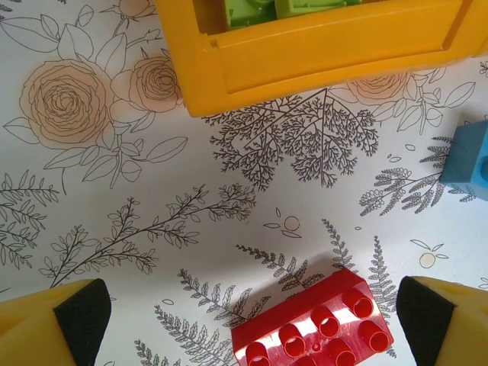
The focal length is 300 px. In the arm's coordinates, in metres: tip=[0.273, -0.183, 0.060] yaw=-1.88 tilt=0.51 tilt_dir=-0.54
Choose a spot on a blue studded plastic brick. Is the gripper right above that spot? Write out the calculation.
Blue studded plastic brick: at (465, 173)
Spot straight below the gripper: (239, 261)
Error right in the image ~ 0.105 m
Error up in the image ~ 0.039 m
Image right, in the arm's axes = (cos(yaw), sin(yaw)) = (cos(-1.88), sin(-1.88)) = (-0.304, -0.953)
Image up, in the arm's axes = (-sin(yaw), cos(yaw)) = (0.953, -0.304)
Move = error right * image right + error up * image up = 0.105 * (-0.304, -0.953) + 0.039 * (0.953, -0.304) = (0.005, -0.112) m
New position = tip + move = (0.273, -0.183) + (0.005, -0.112) = (0.278, -0.295) m
Distance to move = sqrt(0.005**2 + (-0.112)**2) = 0.112 m
Lined up (within 0.02 m)? 0.112 >= 0.02, so no
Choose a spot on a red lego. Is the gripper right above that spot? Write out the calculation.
Red lego: at (331, 324)
Spot straight below the gripper: (239, 261)
Error right in the image ~ 0.038 m
Error up in the image ~ -0.026 m
Image right, in the arm's axes = (cos(yaw), sin(yaw)) = (cos(-1.88), sin(-1.88)) = (-0.304, -0.953)
Image up, in the arm's axes = (-sin(yaw), cos(yaw)) = (0.953, -0.304)
Move = error right * image right + error up * image up = 0.038 * (-0.304, -0.953) + (-0.026) * (0.953, -0.304) = (-0.036, -0.028) m
New position = tip + move = (0.273, -0.183) + (-0.036, -0.028) = (0.237, -0.211) m
Distance to move = sqrt((-0.036)**2 + (-0.028)**2) = 0.046 m
Lined up (within 0.02 m)? 0.046 >= 0.02, so no
